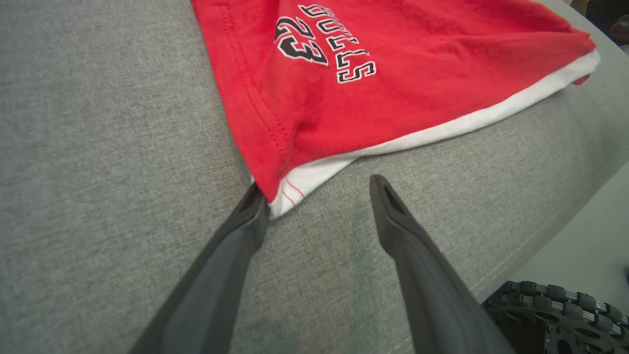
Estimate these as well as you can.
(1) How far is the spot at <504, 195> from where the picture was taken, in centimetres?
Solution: 13.2
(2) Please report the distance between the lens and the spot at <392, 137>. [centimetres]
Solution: 12.0
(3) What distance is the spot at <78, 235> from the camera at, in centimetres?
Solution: 7.8
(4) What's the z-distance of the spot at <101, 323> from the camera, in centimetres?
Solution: 7.2
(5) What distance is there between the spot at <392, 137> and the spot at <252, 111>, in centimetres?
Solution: 6.9
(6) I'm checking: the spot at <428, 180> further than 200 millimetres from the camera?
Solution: No
